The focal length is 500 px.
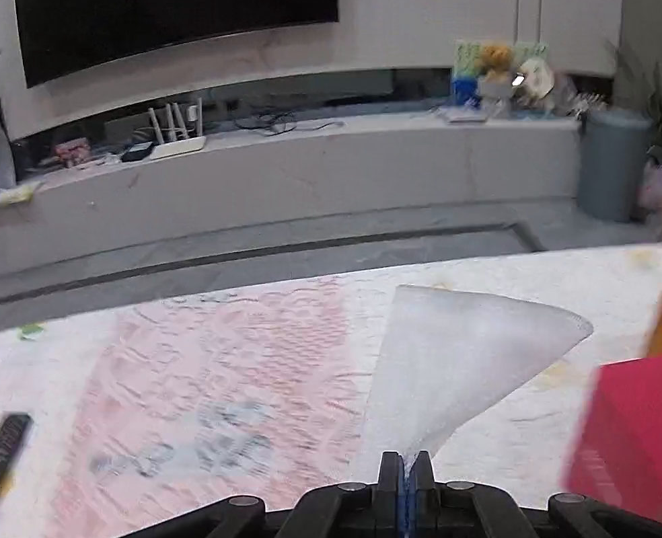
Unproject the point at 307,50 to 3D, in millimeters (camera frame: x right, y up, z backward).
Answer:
(-102, 762, -1631)

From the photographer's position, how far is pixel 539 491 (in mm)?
307

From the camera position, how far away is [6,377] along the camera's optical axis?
19.44 inches

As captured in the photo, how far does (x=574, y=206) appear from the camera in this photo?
1.655 meters

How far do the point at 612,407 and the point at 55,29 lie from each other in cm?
186.6

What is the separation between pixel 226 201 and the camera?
5.400ft

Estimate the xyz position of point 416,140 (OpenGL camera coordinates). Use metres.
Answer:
(0.267, 0.425, -1.588)

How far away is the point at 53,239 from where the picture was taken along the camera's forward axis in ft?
5.356

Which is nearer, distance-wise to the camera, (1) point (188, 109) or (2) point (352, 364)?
(2) point (352, 364)

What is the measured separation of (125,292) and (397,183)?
0.936m

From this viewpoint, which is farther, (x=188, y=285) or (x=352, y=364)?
(x=188, y=285)

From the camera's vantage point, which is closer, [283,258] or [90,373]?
[90,373]

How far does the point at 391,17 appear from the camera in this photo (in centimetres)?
158.8

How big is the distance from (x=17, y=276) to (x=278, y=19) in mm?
1304

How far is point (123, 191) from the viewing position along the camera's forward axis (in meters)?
1.589

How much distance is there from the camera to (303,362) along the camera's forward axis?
0.460 meters

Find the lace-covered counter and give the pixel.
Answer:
(220,379)

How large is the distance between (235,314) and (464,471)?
311 millimetres
